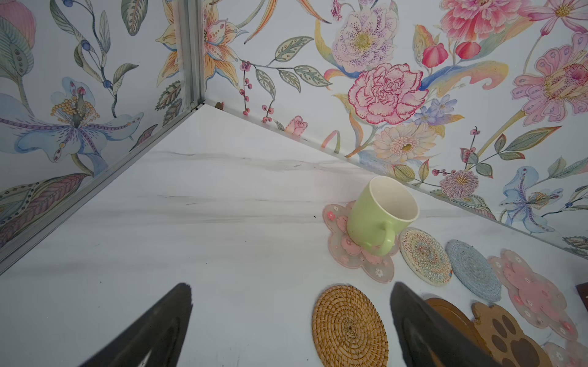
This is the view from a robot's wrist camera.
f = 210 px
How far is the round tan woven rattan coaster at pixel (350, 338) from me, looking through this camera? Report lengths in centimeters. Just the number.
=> 27.0
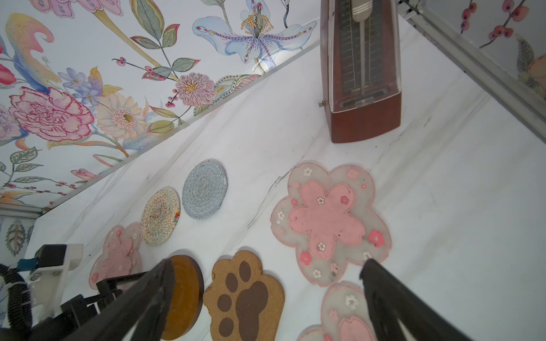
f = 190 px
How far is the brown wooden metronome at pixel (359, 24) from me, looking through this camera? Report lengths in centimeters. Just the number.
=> 16.8
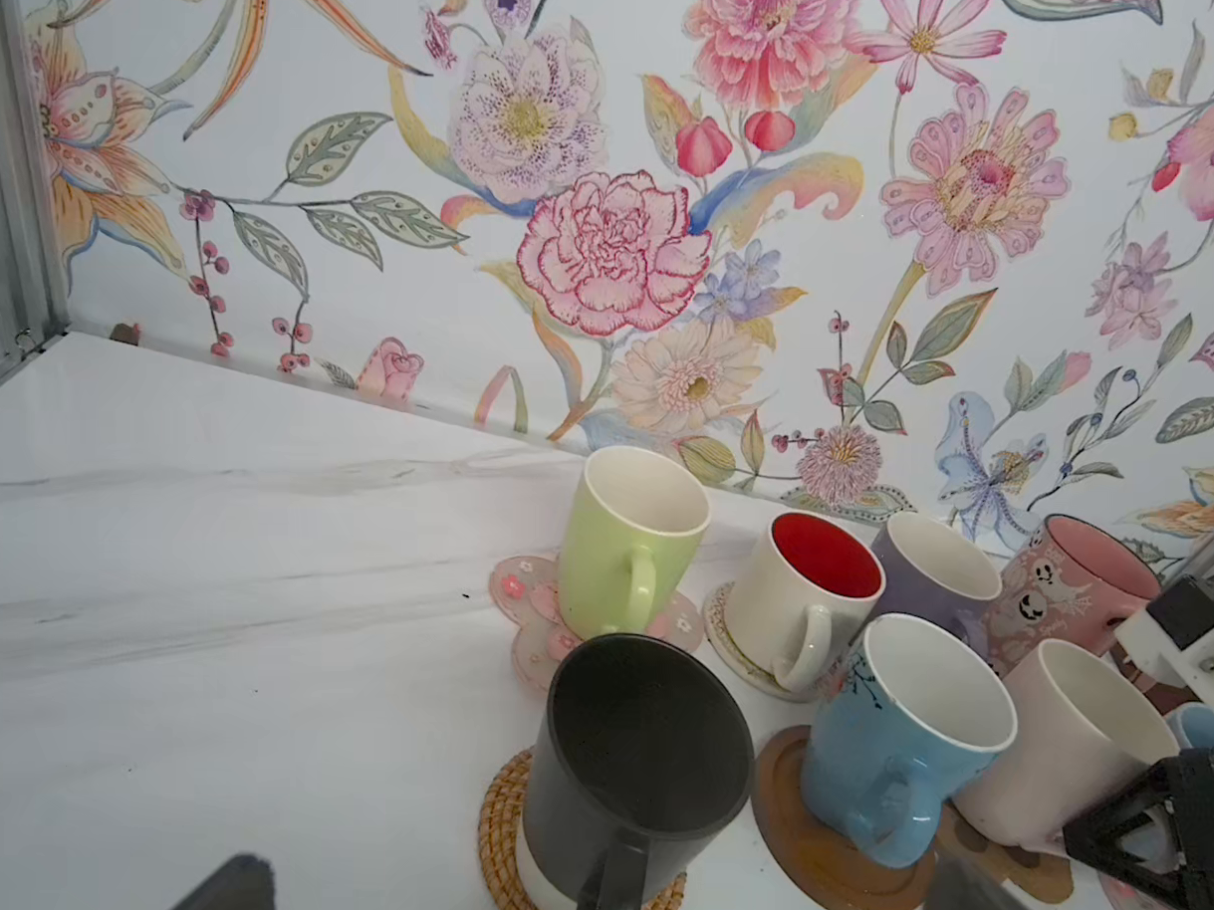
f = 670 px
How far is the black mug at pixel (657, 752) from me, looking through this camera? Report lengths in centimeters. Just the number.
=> 31.7
